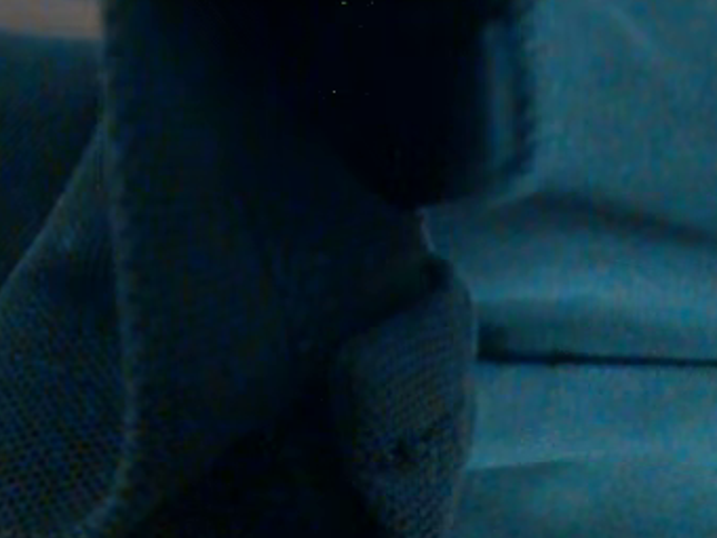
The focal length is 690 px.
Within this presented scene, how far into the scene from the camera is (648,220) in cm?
16.9

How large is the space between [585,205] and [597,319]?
2.7 cm

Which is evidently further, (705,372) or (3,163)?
(705,372)

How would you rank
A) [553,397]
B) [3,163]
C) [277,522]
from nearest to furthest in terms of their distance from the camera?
[277,522], [3,163], [553,397]

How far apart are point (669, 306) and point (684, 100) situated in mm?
53

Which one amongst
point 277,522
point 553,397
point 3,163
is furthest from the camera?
point 553,397

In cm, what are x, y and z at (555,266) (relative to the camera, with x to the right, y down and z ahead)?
(4.4, 0.0, 15.7)

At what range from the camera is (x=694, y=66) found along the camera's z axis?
0.587ft

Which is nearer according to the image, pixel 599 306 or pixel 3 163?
pixel 3 163

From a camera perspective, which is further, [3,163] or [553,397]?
[553,397]

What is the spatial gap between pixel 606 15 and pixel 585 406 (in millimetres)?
96

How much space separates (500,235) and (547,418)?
1.70 inches

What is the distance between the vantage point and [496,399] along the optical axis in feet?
0.497

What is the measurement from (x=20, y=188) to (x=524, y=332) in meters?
0.112

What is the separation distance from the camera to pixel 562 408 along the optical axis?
6.21 inches

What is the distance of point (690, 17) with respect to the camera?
0.181 metres

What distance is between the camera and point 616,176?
0.552 ft

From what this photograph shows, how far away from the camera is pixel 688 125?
17.5 centimetres

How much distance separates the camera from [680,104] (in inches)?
6.92

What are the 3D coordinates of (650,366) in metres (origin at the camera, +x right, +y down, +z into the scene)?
(0.069, 0.023, 0.166)

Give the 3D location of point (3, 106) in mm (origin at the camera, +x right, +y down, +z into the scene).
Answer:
(-72, -33, 137)

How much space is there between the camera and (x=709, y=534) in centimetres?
17.6

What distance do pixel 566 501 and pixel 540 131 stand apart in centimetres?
8.8
